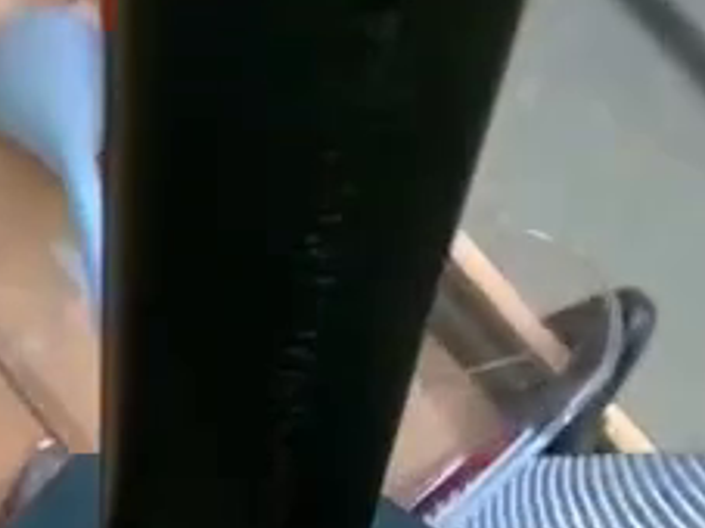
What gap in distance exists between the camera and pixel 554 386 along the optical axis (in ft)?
1.39

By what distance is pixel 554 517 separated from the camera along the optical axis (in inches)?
11.72

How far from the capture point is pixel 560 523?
0.962 ft

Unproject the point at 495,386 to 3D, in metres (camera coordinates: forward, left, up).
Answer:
(0.426, -0.054, -0.050)

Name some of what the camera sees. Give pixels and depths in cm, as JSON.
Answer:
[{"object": "long black spoon", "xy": [281, 153], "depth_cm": 5.4}]

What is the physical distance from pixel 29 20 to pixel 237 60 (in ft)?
1.16

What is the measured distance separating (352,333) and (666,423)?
1559mm

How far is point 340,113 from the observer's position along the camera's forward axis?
0.05 metres

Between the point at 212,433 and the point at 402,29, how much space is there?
2.7 centimetres

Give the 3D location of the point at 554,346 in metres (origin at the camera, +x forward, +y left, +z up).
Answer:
(0.439, -0.078, -0.034)

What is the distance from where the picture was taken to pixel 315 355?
0.200 ft

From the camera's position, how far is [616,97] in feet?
5.55

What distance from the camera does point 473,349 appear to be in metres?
0.43

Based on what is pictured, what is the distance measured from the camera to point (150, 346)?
6.0cm
